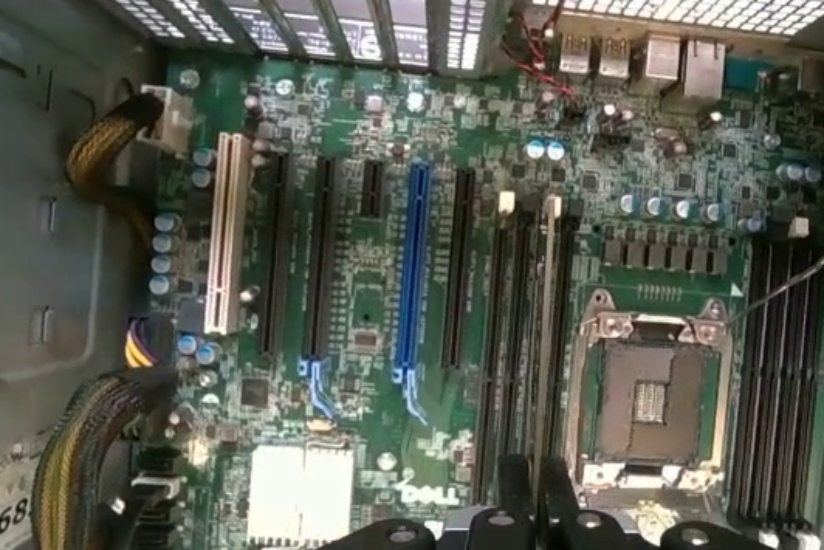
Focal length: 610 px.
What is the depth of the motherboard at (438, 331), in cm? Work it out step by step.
Physical span ≈ 26.5 cm
Edge pixels: (176, 330), (751, 334)
Span in the image = √((751 − 176)² + (334 − 330)²) = 575 px
Distance from the camera = focal length × physical span / span in the image = 610 × 26.5 / 575 = 28.1 cm
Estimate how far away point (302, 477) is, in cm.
27.2
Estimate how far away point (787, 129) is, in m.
0.292
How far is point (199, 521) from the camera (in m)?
0.274
